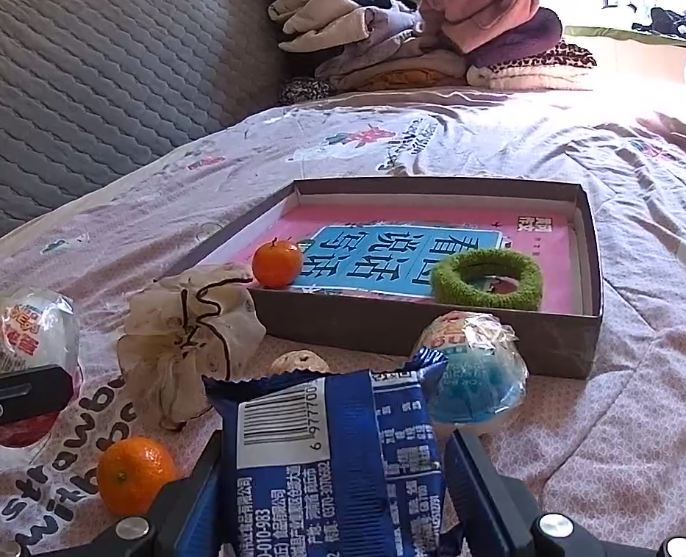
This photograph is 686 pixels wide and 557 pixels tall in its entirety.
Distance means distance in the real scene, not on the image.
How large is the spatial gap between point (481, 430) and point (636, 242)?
0.265 metres

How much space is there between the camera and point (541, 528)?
6.6cm

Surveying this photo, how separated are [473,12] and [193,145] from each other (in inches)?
33.44

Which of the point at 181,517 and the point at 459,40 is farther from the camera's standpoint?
the point at 459,40

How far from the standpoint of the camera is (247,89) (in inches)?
50.12

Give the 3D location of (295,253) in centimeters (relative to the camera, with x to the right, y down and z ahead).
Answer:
(-3.5, -1.8, 33.4)

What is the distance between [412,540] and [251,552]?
0.107 feet

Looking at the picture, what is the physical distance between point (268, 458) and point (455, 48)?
1338 mm

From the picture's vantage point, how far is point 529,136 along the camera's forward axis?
59.7 centimetres

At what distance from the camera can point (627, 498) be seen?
136mm

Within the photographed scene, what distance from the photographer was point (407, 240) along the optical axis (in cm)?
37.2

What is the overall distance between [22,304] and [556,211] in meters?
0.403

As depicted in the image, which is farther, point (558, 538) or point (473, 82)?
point (473, 82)

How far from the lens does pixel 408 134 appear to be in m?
0.682

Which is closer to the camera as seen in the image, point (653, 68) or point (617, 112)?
point (617, 112)

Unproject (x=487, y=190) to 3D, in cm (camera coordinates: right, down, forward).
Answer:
(13.6, -8.5, 40.6)

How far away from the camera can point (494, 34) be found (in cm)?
105.2

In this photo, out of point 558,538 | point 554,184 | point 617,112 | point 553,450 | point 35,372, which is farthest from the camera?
point 617,112

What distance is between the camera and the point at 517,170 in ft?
1.632

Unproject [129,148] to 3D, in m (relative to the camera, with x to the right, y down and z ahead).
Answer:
(-0.478, -0.301, 0.909)

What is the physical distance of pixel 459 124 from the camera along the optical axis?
0.696 meters

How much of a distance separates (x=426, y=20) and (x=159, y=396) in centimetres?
136.9

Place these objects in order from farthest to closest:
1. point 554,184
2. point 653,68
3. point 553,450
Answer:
1. point 653,68
2. point 554,184
3. point 553,450
